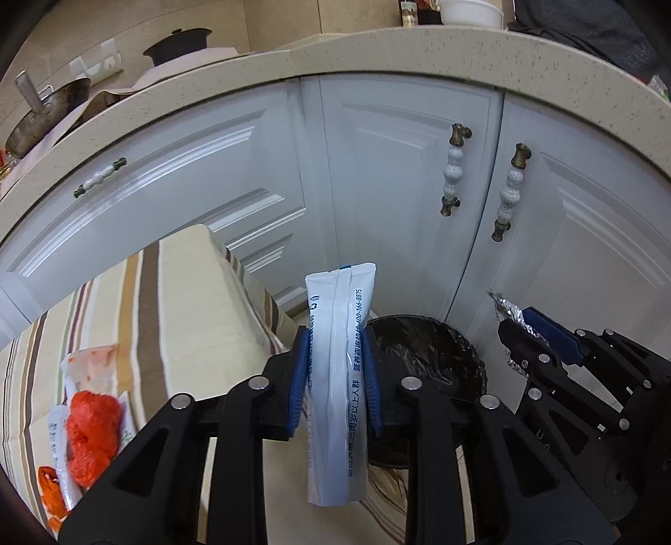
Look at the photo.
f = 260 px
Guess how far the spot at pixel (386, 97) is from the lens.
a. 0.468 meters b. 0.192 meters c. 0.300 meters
c
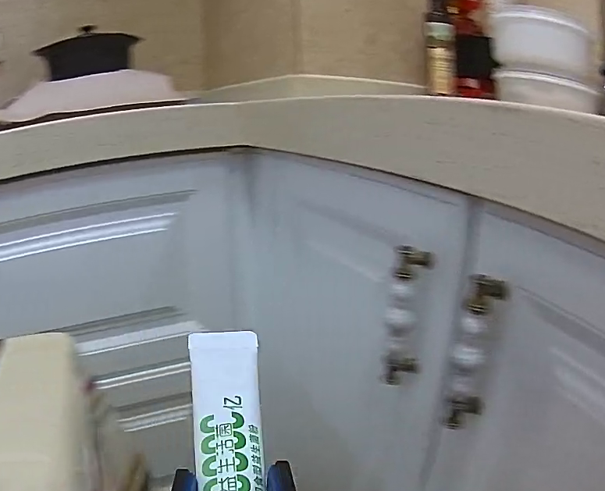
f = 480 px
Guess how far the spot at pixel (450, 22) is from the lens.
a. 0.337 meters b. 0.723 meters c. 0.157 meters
b
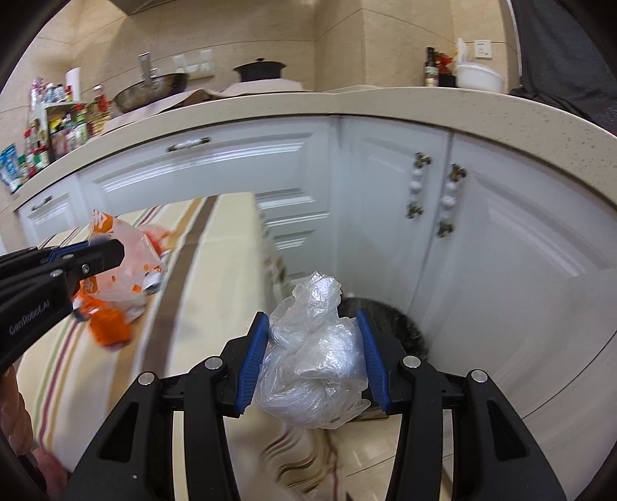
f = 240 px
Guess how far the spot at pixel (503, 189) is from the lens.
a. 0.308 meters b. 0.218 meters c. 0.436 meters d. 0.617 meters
b
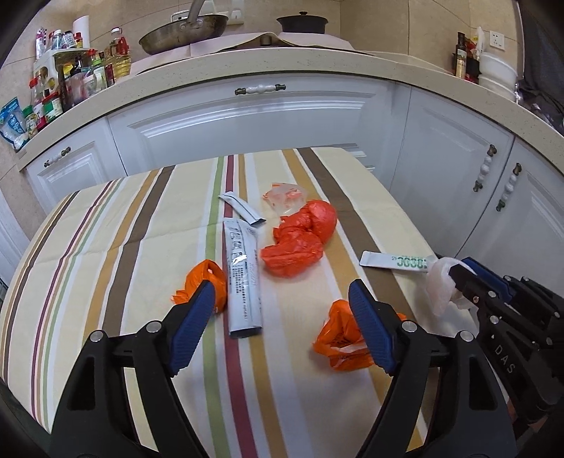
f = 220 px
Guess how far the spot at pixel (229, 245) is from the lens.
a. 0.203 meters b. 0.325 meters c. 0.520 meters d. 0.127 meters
a
